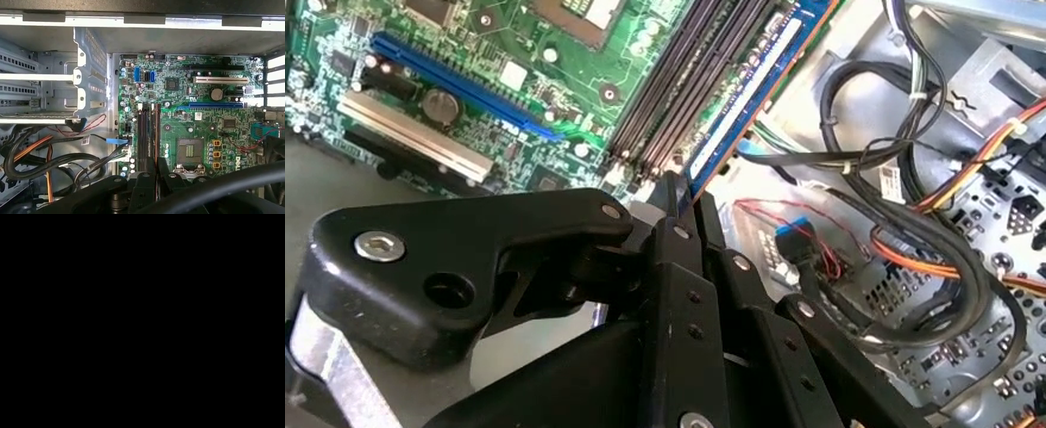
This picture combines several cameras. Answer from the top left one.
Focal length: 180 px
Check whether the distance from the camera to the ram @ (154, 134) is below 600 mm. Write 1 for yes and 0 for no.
1

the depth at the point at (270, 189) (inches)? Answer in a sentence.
The point at (270, 189) appears at a camera distance of 9.5 in.

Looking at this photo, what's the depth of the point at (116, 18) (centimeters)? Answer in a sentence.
The distance from the camera to the point at (116, 18) is 13.5 cm.

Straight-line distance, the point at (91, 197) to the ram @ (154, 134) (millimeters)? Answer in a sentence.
In the real scene, the point at (91, 197) and the ram @ (154, 134) are separated by 203 mm, point to point.

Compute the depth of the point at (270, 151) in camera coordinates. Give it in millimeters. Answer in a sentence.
From where the picture was taken, the point at (270, 151) is about 242 mm away.

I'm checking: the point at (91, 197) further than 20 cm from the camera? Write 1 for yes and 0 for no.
0

